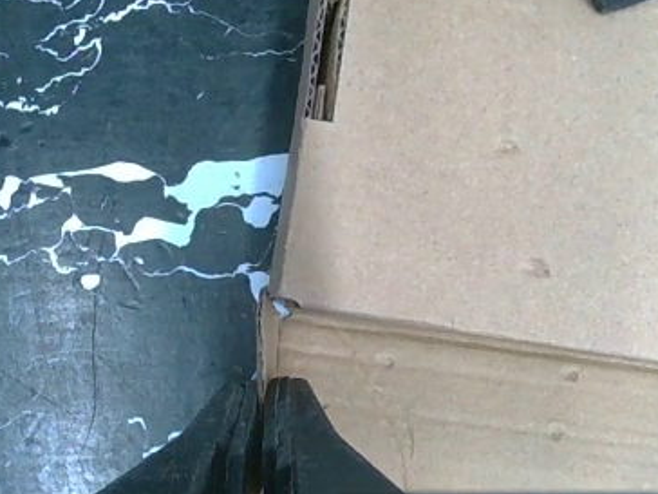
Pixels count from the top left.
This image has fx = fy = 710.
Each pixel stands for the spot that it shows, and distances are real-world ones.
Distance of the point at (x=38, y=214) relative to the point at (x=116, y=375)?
4.2cm
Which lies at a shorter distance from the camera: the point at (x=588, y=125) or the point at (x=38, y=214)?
the point at (x=588, y=125)
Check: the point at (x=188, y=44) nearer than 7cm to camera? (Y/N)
N
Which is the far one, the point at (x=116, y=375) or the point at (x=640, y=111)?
the point at (x=116, y=375)
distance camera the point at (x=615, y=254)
11.8cm
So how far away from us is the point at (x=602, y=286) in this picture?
11.8cm
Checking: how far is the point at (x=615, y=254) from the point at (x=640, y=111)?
2.4cm
